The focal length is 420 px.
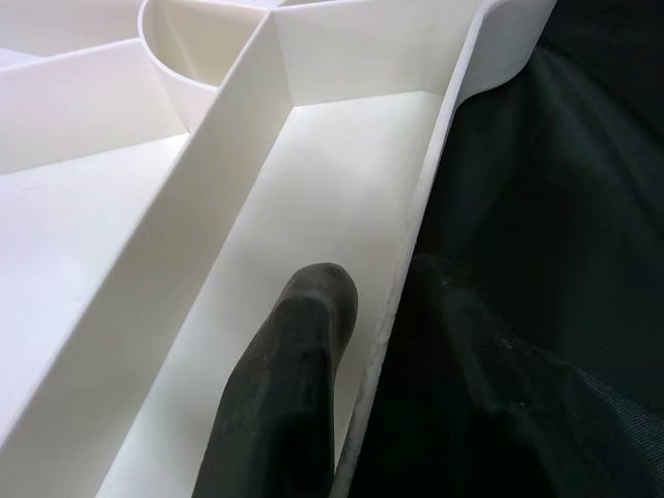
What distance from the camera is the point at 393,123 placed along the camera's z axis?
0.157 m

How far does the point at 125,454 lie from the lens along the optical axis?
0.108 metres

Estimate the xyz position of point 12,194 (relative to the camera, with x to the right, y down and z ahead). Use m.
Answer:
(-0.128, -0.021, 0.166)

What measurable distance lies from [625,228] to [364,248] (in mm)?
71

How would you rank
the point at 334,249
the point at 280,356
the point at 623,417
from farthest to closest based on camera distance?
the point at 334,249, the point at 623,417, the point at 280,356

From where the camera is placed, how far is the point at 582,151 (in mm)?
123

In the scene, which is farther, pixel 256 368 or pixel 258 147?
pixel 258 147

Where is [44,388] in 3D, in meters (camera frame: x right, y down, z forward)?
(-0.060, 0.029, 0.087)

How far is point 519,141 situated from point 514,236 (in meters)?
0.033

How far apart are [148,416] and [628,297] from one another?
12.9 centimetres

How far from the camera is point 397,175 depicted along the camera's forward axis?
5.74 inches

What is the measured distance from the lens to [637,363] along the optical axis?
0.316 feet

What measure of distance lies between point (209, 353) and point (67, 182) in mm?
102

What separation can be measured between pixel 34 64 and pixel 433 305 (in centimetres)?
17.3

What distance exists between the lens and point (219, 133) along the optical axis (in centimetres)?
13.0

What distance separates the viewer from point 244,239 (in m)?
0.141

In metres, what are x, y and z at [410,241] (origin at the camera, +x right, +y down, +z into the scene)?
(0.016, -0.001, 0.088)

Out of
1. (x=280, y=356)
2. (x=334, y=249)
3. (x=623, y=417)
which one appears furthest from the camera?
(x=334, y=249)

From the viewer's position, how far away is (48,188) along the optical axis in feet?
0.550

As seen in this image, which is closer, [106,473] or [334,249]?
[106,473]

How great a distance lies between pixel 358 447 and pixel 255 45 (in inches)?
4.87

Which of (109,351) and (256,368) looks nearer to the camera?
(256,368)

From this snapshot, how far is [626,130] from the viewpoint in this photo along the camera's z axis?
126mm
